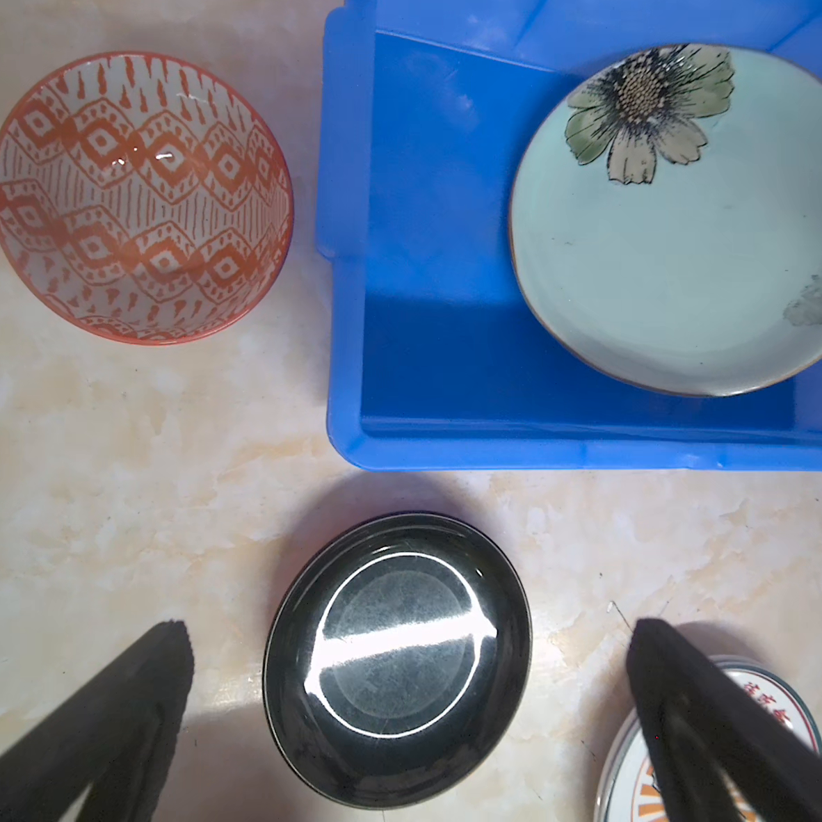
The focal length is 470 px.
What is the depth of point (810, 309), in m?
0.262
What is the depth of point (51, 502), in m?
0.236
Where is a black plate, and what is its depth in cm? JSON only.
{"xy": [400, 638], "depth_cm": 26.9}
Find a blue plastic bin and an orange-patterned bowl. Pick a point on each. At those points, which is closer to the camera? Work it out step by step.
Blue plastic bin: pixel (456, 389), depth ≈ 28.6 cm
Orange-patterned bowl: pixel (141, 183), depth ≈ 23.5 cm
Compare the depths: 23.5 < 28.6
Closer to the camera: orange-patterned bowl
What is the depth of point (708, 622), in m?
0.329
